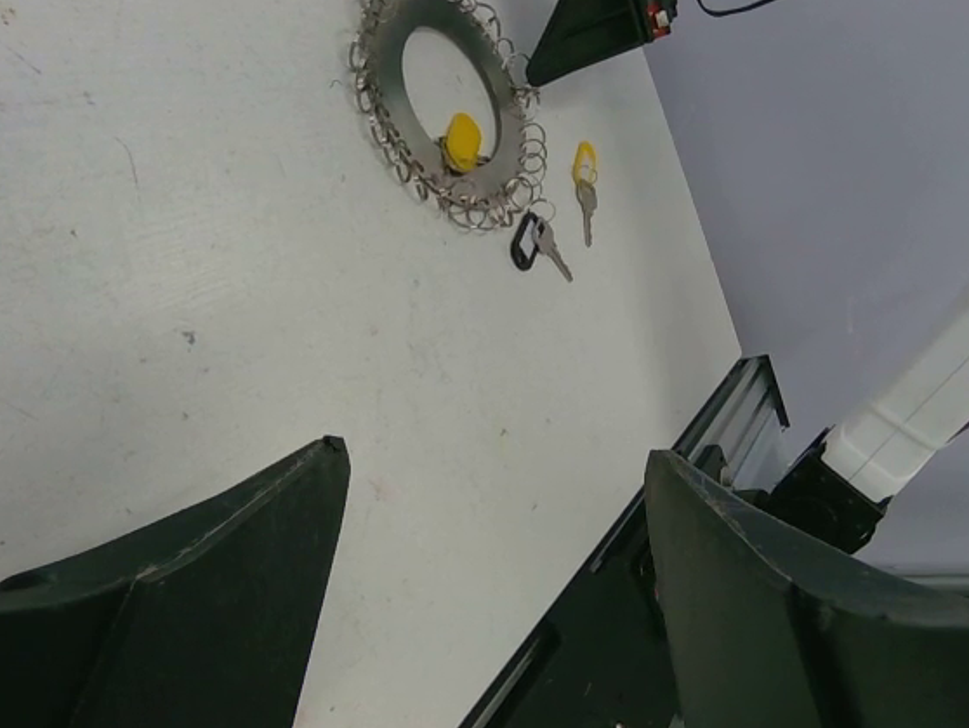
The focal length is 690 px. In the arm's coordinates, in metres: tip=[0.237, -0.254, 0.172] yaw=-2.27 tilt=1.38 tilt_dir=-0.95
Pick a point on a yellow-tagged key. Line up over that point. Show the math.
Yellow-tagged key: pixel (462, 134)
Spot straight below the gripper: (156, 523)
Error right in the image ≈ 0.125 m
Error up in the image ≈ 0.249 m
Image right, in the arm's axes = (cos(yaw), sin(yaw)) = (cos(-2.27), sin(-2.27)) = (-0.644, -0.765)
Image up, in the arm's axes = (-sin(yaw), cos(yaw)) = (0.765, -0.644)
Move = error right × image right + error up × image up = 0.125 × (-0.644, -0.765) + 0.249 × (0.765, -0.644) = (0.110, -0.256) m
Target = tip + move = (0.237, -0.254) + (0.110, -0.256) = (0.347, -0.510) m
Length of the move = √(0.110² + (-0.256)²) = 0.279 m
Already lined up (within 0.02 m)? 0.279 ≥ 0.02, so no
